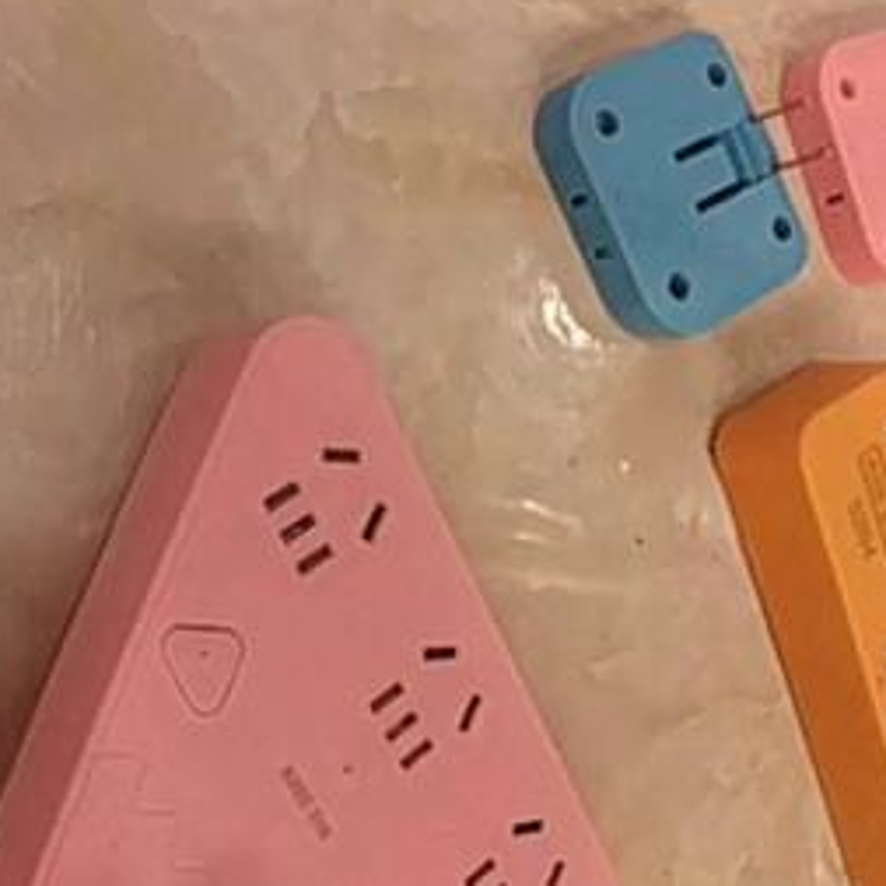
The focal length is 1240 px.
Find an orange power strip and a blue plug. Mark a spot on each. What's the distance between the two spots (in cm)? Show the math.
Orange power strip: at (838, 467), depth: about 27.0 cm
Blue plug: at (660, 159), depth: about 26.8 cm
Difference in the image plane: about 8.0 cm
Depth difference = 27.0 - 26.8 = 0.2 cm
Straight-line distance = sqrt(difference in the image plane^2 + depth difference^2) = sqrt(8.0^2 + 0.2^2) = 8.0 cm
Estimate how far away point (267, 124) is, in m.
0.247
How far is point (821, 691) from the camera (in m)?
0.293
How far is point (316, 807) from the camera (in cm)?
21.4
